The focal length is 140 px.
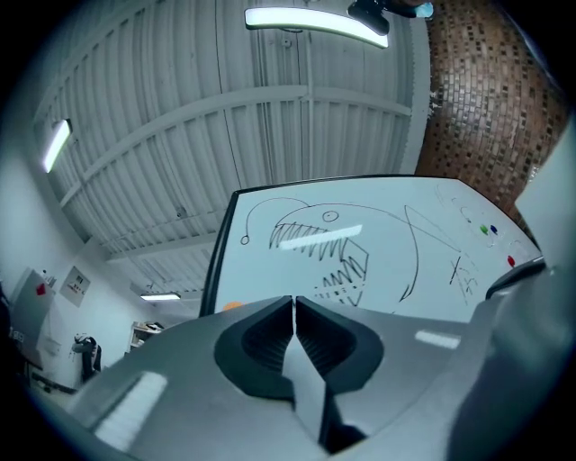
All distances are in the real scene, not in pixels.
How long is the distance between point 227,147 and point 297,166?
787 mm

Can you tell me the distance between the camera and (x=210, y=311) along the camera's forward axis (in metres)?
0.124

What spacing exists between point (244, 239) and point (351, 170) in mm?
1831

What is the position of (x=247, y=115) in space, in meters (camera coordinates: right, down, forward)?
(-0.417, -1.089, 1.049)

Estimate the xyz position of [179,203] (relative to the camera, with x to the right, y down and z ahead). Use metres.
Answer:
(-1.411, -0.319, 1.435)

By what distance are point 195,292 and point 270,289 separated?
350.1 cm

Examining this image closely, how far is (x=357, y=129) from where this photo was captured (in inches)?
50.51

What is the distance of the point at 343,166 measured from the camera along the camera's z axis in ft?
5.127

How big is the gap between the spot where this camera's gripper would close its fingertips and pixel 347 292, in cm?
6.3

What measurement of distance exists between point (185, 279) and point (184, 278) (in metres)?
0.029

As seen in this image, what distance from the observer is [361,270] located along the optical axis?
15.4cm

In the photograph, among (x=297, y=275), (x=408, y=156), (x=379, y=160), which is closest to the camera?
(x=297, y=275)

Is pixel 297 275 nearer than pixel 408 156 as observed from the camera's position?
Yes

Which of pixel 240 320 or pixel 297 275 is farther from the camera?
pixel 297 275

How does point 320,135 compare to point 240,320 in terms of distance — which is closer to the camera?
point 240,320

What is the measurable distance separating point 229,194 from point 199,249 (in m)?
0.974

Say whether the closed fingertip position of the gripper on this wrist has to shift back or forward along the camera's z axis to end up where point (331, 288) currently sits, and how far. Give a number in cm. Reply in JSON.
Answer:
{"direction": "forward", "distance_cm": 3.1}

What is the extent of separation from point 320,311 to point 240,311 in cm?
4.9

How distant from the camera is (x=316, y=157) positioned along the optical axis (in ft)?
4.745

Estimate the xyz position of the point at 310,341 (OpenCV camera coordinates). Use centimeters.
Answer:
(1.4, 8.1, 8.1)

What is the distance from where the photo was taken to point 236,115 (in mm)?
1027

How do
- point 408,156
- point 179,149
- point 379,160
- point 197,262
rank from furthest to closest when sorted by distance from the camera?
point 197,262 > point 379,160 > point 408,156 > point 179,149

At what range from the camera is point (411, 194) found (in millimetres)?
302

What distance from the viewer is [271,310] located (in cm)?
8.1

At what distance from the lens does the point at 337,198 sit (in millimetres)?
293

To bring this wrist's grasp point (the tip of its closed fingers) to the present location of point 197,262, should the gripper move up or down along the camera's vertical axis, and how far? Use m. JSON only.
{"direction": "down", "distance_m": 0.533}

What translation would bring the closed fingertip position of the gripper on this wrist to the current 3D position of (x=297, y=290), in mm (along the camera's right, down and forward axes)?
(0, 16, 36)
